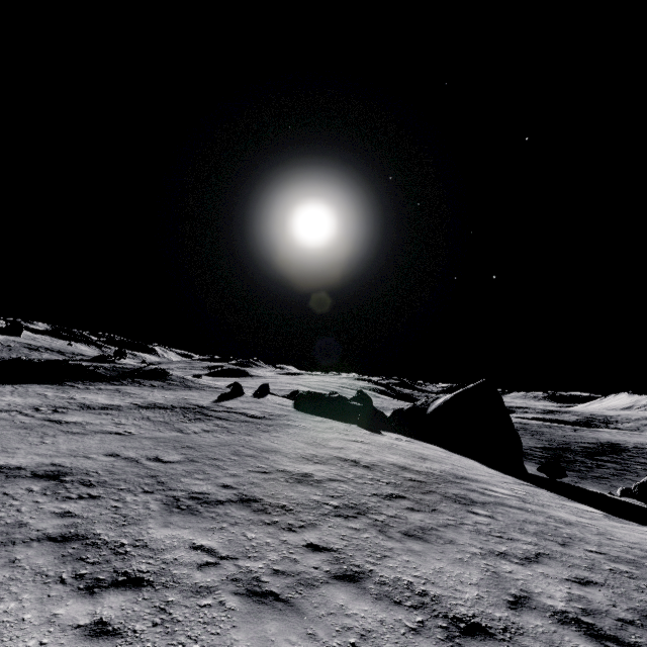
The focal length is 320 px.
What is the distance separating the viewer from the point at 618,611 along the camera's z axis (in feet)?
20.2

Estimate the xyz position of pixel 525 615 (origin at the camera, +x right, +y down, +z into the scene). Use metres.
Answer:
(3.60, 5.21, 5.77)

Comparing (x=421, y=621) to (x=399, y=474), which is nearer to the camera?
(x=421, y=621)

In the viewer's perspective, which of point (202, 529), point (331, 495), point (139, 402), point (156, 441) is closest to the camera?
point (202, 529)

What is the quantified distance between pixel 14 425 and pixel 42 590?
13795 millimetres

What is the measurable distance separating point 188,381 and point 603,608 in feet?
136

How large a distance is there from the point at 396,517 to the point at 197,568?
18.4 feet

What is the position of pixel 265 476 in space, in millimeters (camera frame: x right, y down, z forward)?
(-2080, 5482, 11578)

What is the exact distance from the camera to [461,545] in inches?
318

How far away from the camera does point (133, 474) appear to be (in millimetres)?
10484

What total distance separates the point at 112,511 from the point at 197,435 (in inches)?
349

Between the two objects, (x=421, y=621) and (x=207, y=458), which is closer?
(x=421, y=621)

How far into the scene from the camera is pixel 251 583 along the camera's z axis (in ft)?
19.2

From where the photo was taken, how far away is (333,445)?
57.5ft

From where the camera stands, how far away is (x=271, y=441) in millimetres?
16969

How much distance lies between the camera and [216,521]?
802cm

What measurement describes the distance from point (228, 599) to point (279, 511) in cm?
363

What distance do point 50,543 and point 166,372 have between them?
127 ft

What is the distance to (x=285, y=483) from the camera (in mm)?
11086

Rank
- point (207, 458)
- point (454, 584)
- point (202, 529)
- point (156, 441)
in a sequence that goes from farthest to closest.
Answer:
point (156, 441) > point (207, 458) > point (202, 529) > point (454, 584)

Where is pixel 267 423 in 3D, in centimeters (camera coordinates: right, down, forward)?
(-376, 668, 2170)

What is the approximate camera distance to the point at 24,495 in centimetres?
820

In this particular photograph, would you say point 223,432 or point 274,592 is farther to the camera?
point 223,432
